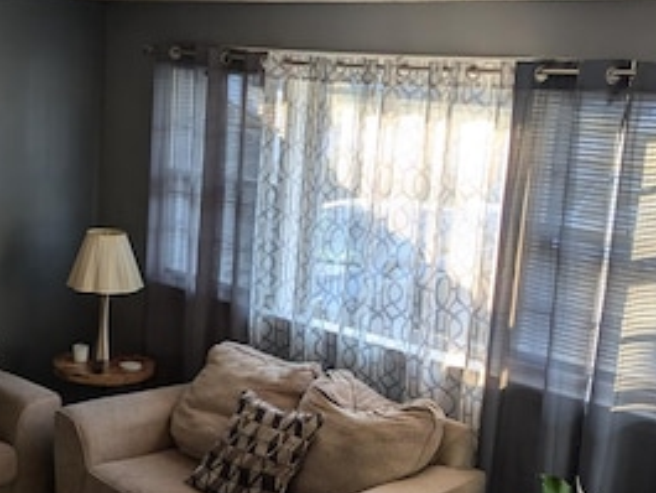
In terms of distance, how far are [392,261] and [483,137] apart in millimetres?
609

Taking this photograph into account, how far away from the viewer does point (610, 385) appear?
13.1ft

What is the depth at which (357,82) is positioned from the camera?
4633mm

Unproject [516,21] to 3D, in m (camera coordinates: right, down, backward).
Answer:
(0.65, -0.79, -4.27)

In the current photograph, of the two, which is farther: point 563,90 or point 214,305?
point 214,305

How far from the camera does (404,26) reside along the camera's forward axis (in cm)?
457

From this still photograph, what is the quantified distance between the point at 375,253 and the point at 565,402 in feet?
3.20

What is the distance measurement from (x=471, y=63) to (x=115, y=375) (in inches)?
81.9

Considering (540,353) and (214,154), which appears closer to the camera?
(540,353)

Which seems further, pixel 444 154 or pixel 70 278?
pixel 70 278

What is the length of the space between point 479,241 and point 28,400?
1.92 meters

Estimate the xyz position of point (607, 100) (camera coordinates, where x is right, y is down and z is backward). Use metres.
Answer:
(0.90, -0.47, -3.98)

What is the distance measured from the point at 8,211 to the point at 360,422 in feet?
7.44

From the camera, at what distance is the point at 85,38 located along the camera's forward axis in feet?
18.7

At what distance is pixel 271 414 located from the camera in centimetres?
430

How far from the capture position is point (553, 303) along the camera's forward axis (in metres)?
4.14

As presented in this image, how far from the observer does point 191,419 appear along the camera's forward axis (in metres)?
4.61

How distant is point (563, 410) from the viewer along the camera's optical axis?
4.12 meters

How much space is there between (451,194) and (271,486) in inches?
49.8

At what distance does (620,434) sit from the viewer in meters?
3.98

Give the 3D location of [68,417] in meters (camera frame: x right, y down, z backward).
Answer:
(-1.02, 0.67, -4.49)
